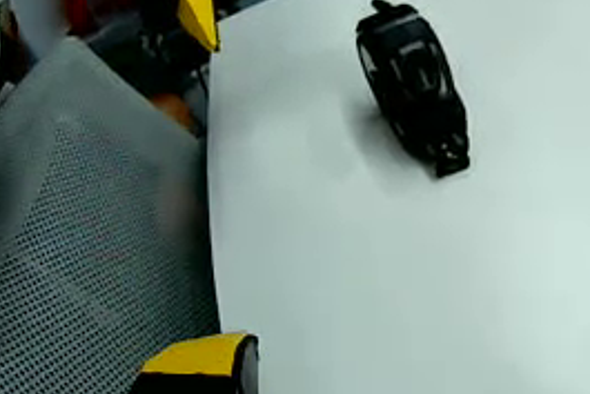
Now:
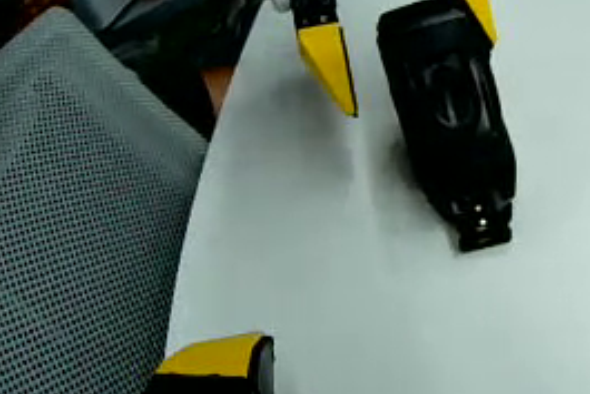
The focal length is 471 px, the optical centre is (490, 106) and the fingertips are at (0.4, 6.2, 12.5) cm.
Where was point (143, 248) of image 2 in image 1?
[170, 235]
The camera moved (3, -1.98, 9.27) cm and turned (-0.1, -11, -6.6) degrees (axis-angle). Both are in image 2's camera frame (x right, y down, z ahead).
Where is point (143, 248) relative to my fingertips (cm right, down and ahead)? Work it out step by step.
Same point in image 1: (170, 235)
Lens distortion: too large to triangulate
Depth ≈ 22.4 cm
Right of the camera ≈ -21.4 cm
Down from the camera ≈ 8.8 cm
Offset = (right, down, depth) - fingertips = (-21.4, 8.8, 22.4) - (0.4, 6.2, 12.5) = (-21.8, 2.6, 9.9) cm
Is that point where the fingertips would close? no
